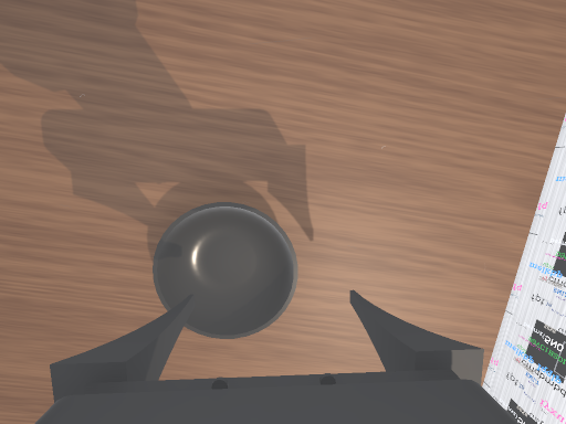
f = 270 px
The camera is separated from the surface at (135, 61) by 18.7 cm.
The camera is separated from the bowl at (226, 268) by 21.0 cm.
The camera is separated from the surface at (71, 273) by 20.9 cm.
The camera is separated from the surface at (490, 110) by 20.5 cm.
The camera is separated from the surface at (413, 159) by 20.8 cm.
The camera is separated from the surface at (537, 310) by 46.5 cm.
